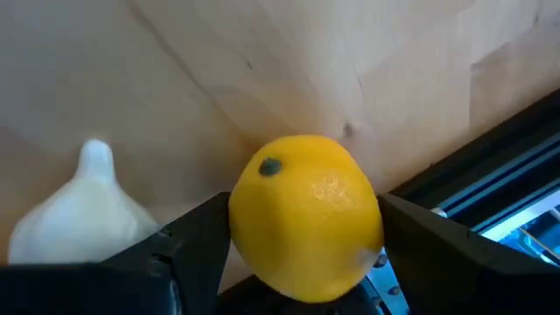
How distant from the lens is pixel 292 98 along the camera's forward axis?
0.09 metres

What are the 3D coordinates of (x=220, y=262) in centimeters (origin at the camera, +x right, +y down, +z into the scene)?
(-1.8, 3.3, 8.9)

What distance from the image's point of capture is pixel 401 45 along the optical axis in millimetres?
90

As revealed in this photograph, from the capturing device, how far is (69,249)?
6.7cm

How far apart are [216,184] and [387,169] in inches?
2.84

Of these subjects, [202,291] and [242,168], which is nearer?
[202,291]

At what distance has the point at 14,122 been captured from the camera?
7.1 cm

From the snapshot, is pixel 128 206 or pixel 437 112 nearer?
pixel 128 206

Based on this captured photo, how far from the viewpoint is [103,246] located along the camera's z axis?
70mm

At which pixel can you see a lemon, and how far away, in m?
[304, 215], 0.079 m

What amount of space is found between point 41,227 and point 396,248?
0.10m

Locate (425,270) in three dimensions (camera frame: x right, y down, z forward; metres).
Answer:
(0.041, 0.032, 0.079)

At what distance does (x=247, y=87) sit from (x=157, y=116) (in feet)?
0.09

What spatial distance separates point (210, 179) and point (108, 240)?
36 mm

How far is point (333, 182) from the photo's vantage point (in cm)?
8.2

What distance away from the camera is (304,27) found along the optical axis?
0.08 m

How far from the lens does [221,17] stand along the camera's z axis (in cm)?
7.1

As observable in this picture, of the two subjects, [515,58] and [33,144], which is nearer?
[33,144]
